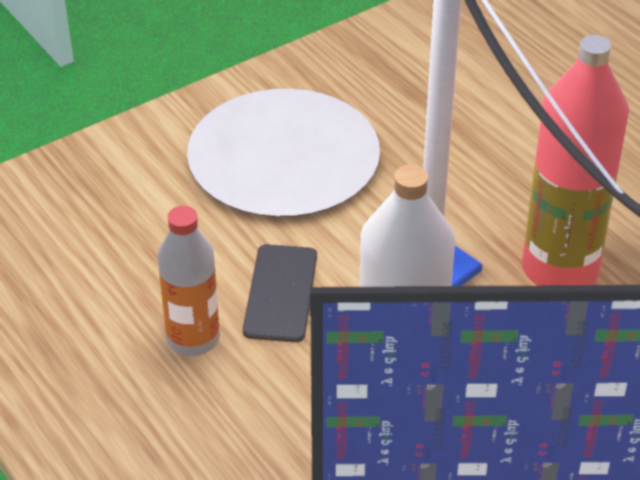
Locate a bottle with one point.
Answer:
(563, 184)

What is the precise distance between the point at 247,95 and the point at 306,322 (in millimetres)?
385

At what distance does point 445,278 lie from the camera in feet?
4.629

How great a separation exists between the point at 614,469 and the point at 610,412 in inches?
2.87

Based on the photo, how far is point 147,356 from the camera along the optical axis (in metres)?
1.615

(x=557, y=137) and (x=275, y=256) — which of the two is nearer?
(x=557, y=137)

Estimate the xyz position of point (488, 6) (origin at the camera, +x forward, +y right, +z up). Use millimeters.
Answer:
(1416, 158, 219)

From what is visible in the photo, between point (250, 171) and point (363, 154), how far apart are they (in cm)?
13.8

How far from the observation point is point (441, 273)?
1.399 meters

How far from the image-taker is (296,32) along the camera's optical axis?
3.374m

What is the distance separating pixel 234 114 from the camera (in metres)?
1.883

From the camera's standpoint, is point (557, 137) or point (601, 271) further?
point (601, 271)

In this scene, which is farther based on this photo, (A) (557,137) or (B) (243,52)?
(B) (243,52)

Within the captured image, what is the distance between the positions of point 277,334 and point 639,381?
57.4cm

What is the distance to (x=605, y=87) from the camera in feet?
4.947

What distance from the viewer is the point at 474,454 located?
3.900 feet

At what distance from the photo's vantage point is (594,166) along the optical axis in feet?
4.658

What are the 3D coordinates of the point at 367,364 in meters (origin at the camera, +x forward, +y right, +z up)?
(1.112, 0.035, -0.092)
